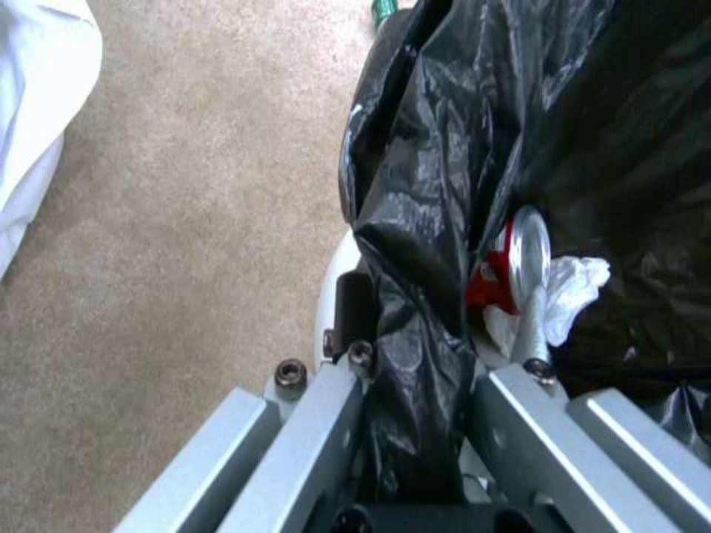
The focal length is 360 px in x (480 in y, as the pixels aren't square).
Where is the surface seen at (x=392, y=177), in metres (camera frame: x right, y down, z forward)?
(0.011, -0.019, 0.103)

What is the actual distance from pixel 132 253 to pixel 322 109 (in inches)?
14.06

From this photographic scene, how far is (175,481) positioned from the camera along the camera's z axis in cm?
6.9

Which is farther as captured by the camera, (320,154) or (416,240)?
(320,154)

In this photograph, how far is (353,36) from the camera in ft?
2.499

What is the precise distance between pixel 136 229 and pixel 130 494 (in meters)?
0.233

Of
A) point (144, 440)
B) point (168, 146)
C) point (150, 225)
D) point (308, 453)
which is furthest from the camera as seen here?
point (168, 146)

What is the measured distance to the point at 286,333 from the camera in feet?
1.556

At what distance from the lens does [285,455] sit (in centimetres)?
7.2

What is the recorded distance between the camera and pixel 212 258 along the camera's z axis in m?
0.475

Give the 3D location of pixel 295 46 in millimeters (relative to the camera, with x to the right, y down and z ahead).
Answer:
(-113, -314, 687)

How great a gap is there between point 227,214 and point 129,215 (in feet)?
0.391

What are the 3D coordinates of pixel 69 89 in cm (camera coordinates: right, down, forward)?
(-27.7, -12.8, 34.6)

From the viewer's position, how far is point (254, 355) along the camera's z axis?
0.449m

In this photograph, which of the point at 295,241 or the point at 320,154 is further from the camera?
the point at 320,154

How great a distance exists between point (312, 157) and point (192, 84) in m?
0.206

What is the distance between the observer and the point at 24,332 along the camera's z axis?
37.4cm

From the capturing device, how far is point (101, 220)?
1.455 ft

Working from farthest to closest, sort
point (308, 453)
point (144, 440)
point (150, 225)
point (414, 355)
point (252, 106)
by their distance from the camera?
point (252, 106) > point (150, 225) > point (144, 440) > point (414, 355) > point (308, 453)

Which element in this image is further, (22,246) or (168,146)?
(168,146)

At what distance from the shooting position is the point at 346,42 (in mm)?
745

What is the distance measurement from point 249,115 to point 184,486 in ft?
1.889

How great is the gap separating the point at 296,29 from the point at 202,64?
20.4 centimetres
